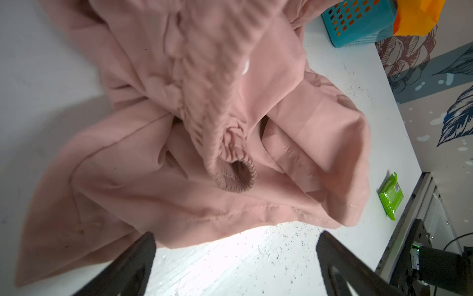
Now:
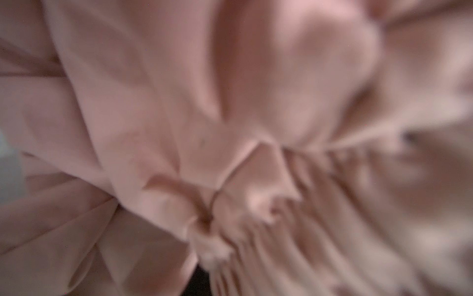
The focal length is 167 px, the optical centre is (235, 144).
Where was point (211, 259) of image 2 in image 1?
moved
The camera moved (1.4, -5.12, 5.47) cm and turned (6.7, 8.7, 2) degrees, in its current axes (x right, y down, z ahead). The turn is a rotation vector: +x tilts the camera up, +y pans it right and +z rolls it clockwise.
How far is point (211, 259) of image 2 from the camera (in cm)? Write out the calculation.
In image 1: it moved, so can't triangulate
Depth ≈ 7.5 cm
